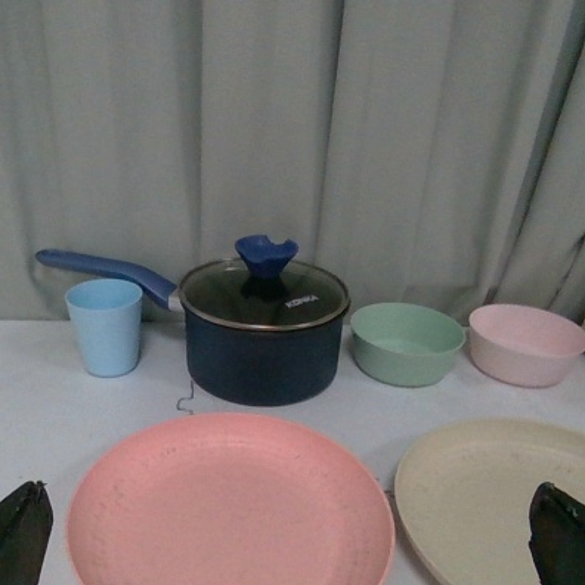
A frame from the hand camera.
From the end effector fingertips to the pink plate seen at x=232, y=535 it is 34.6 cm.
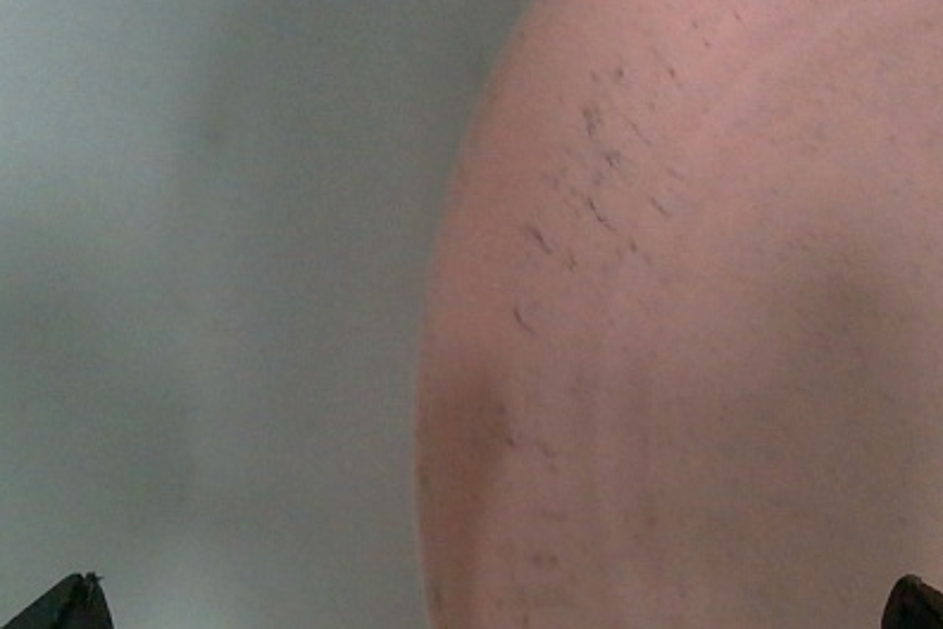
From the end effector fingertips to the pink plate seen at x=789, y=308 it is 6.9 cm.
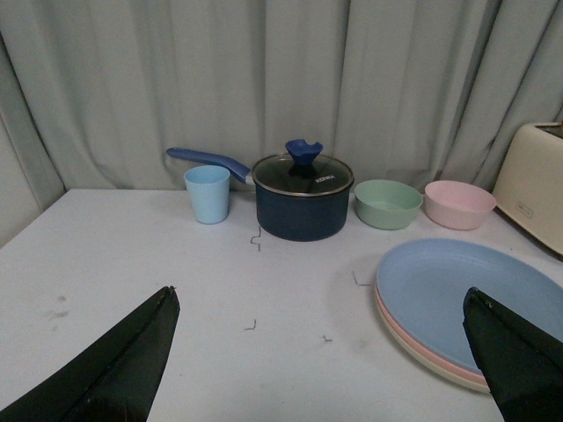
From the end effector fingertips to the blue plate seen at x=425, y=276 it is 42.6 cm.
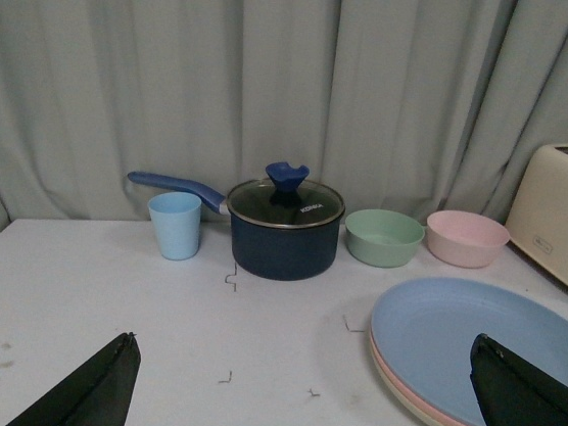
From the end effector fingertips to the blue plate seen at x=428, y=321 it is 42.8 cm.
